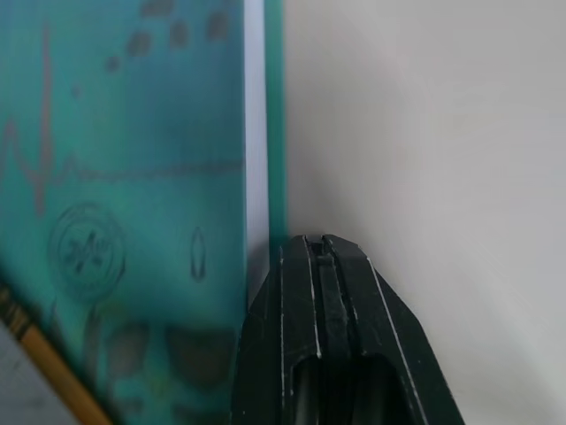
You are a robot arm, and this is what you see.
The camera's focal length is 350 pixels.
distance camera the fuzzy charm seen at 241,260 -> no fuzzy charm in view
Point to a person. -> not in frame
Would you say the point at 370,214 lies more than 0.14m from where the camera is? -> no
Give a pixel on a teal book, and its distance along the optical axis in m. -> 133,176, 0.101m
